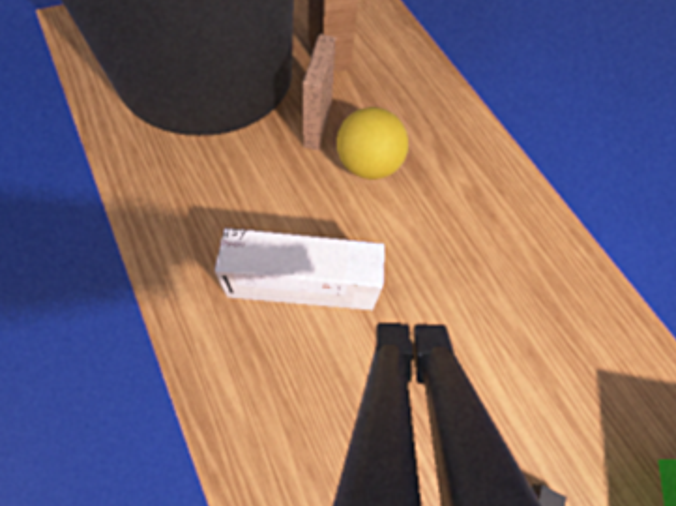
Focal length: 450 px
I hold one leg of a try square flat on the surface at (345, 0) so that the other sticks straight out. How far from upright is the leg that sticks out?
90°.
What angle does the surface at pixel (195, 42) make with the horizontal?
88°.
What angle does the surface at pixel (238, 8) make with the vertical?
2°.
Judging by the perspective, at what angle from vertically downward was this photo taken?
24°.
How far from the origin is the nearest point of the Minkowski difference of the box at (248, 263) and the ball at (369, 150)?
46 millimeters.
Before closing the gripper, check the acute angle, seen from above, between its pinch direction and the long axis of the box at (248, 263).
1°.
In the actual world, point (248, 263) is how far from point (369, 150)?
80 millimeters.
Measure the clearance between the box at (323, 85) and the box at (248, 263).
69 millimeters.
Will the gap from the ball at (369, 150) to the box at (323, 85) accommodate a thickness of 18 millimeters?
No.
